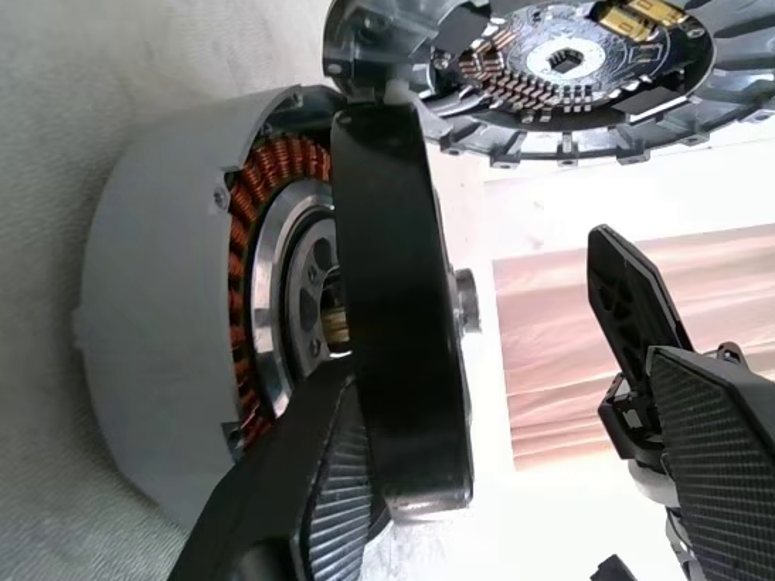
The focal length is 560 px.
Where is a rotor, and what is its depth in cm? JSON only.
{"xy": [404, 329], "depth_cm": 7.9}
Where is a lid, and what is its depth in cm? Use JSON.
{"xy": [595, 58], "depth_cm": 10.7}
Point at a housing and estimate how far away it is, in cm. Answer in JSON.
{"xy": [163, 347], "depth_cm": 7.9}
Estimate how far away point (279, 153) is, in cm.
9.9
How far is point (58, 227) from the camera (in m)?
0.09
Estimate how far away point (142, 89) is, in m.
0.11
